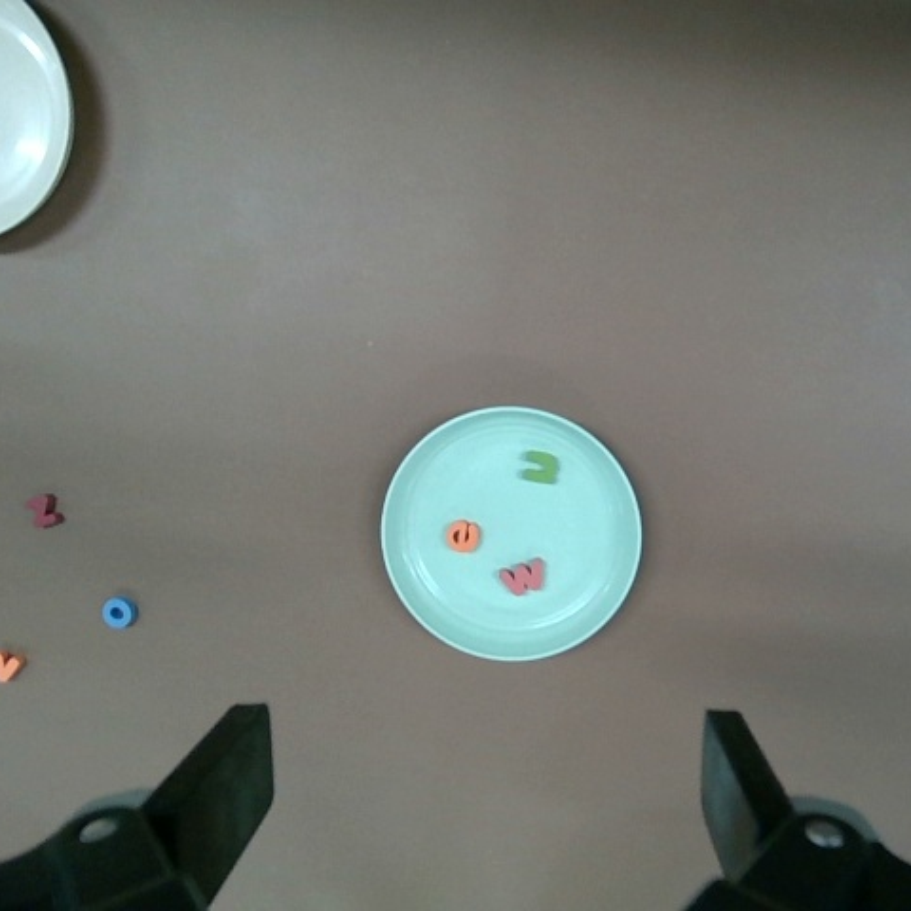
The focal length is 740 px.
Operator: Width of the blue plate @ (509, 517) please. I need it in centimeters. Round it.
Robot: 20 cm
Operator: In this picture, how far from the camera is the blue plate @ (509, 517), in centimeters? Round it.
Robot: 58 cm
